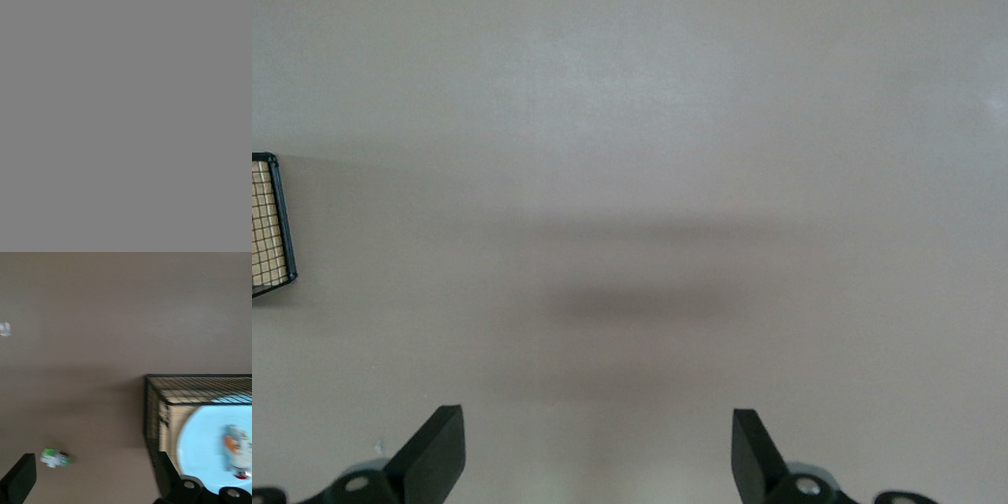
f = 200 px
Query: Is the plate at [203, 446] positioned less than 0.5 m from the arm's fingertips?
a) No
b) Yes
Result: b
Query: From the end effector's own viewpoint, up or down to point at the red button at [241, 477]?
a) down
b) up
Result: a
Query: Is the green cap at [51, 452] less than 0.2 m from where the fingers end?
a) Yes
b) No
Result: b
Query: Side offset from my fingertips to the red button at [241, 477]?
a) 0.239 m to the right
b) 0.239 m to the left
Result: a
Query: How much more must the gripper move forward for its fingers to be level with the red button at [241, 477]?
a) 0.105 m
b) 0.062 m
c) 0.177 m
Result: c
